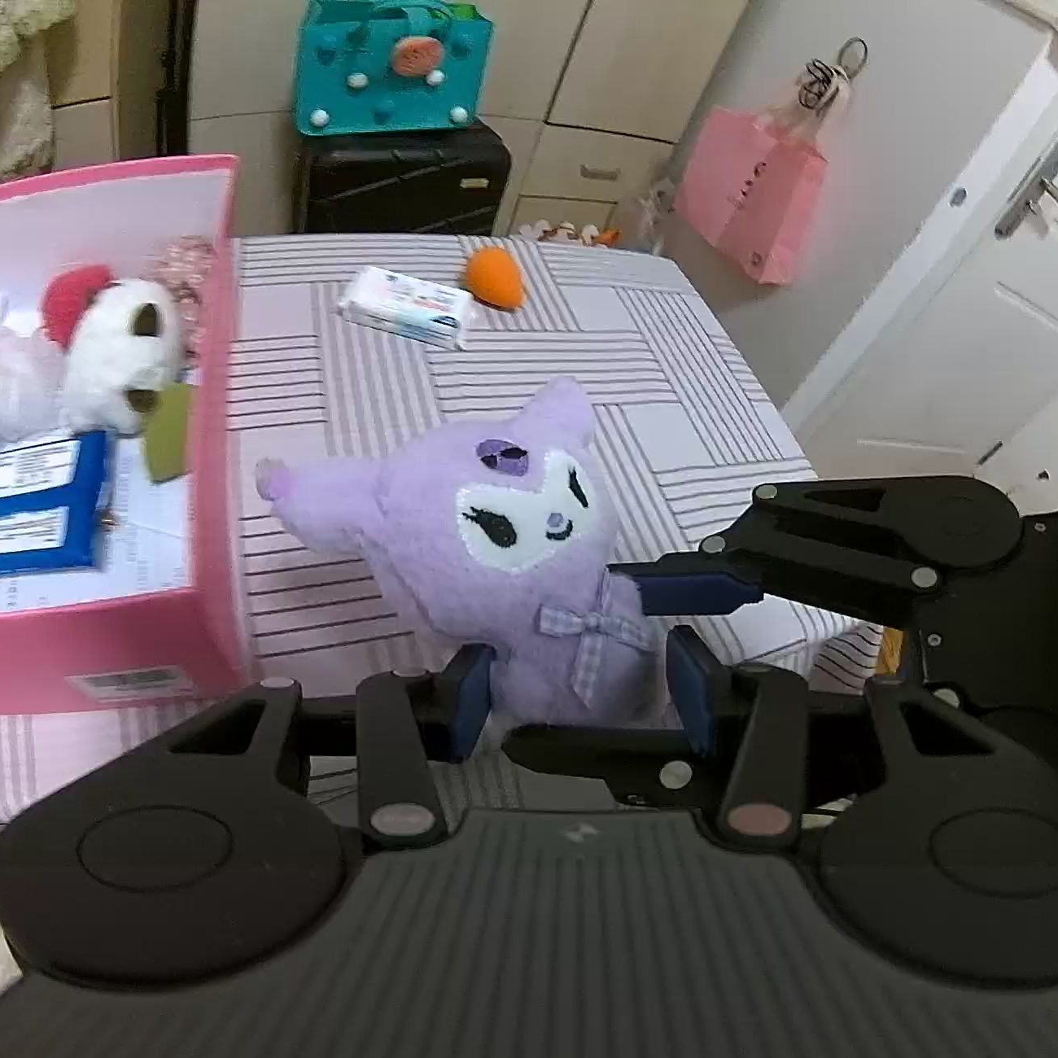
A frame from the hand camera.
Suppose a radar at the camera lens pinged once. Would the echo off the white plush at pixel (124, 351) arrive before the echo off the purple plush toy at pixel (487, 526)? no
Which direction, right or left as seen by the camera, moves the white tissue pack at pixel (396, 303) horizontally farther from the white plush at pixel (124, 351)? right
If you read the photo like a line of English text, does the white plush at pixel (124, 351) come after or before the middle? before
